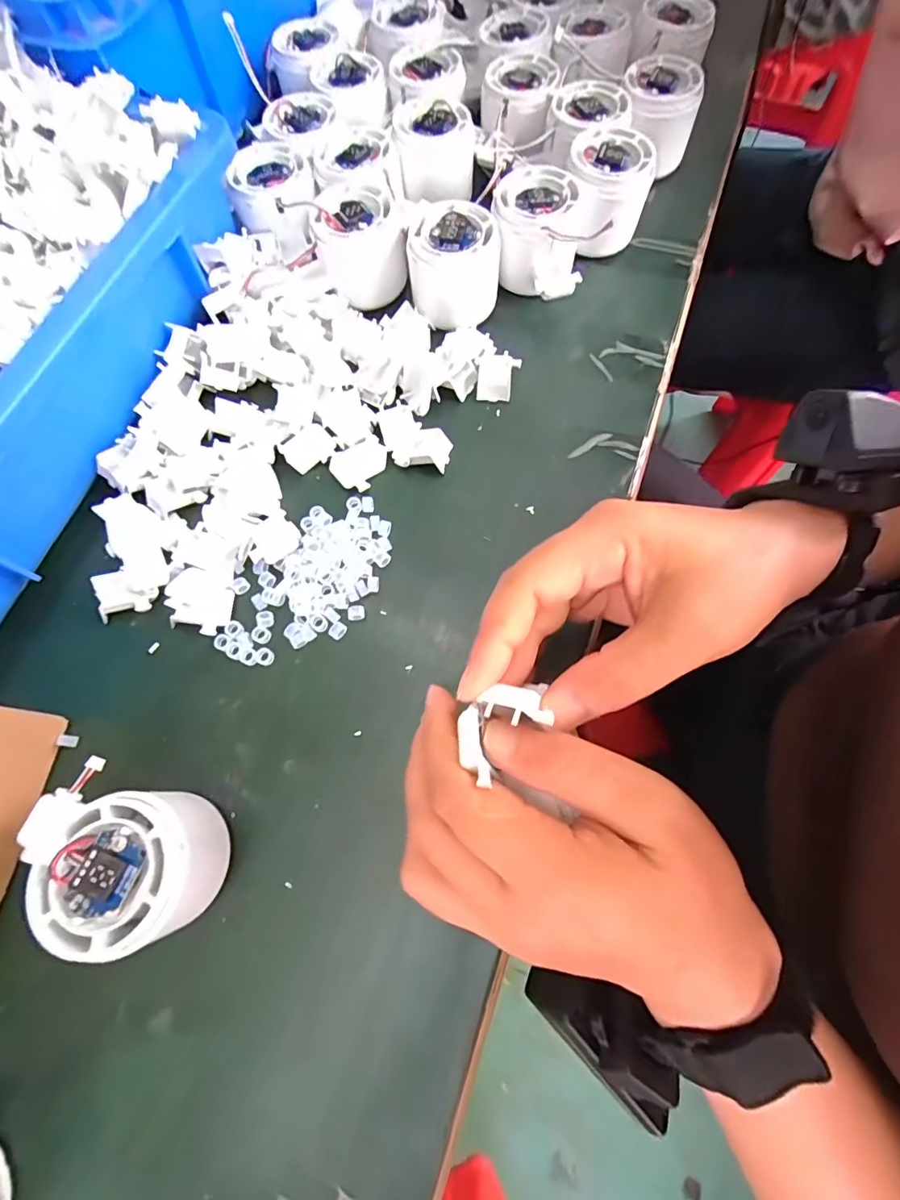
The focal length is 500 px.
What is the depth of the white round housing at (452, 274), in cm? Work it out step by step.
Opposite edges: (452, 200), (452, 330)
Physical size ≈ 8.5 cm
Apparent size = 330 − 200 = 130 px
Depth = focal length × physical size / apparent size = 500 × 8.5 / 130 = 32.7 cm
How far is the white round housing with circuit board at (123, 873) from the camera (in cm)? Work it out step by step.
Opposite edges: (20, 857), (231, 857)
Physical size ≈ 9.0 cm
Apparent size = 231 − 20 = 211 px
Depth = focal length × physical size / apparent size = 500 × 9.0 / 211 = 21.3 cm
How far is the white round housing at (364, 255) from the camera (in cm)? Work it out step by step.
Opposite edges: (362, 184), (362, 311)
Physical size ≈ 8.6 cm
Apparent size = 311 − 184 = 127 px
Depth = focal length × physical size / apparent size = 500 × 8.6 / 127 = 33.9 cm
